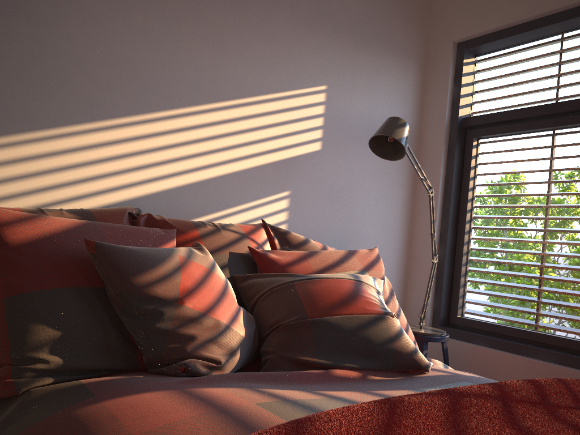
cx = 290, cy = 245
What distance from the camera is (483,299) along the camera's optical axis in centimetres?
319

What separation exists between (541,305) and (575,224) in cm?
49

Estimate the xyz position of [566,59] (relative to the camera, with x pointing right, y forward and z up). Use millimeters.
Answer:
(1588, 2878, 1064)

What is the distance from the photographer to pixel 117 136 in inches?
87.8

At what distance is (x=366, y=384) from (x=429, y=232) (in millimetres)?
1989

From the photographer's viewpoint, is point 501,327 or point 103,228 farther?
point 501,327

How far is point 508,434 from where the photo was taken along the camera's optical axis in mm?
1003

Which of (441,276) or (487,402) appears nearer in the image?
(487,402)

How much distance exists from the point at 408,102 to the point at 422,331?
153 centimetres

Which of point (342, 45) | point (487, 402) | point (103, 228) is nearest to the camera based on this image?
point (487, 402)

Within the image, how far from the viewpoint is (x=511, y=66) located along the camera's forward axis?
10.3 ft

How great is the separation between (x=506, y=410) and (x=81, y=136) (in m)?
1.90

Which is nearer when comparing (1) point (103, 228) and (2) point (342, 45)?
(1) point (103, 228)

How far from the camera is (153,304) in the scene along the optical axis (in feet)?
4.93

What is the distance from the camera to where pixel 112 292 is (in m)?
1.51

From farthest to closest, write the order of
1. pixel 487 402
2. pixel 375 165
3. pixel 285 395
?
1. pixel 375 165
2. pixel 285 395
3. pixel 487 402

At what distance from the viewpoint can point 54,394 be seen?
1276 millimetres

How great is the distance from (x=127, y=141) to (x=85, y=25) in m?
0.50

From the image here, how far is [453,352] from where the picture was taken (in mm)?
3141

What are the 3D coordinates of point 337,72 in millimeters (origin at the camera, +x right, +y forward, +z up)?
(284, 2974, 1025)

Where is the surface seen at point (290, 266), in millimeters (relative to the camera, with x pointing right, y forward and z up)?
(4, 2164, -92)

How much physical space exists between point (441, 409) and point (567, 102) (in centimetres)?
244

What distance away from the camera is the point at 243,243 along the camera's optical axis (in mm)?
2256
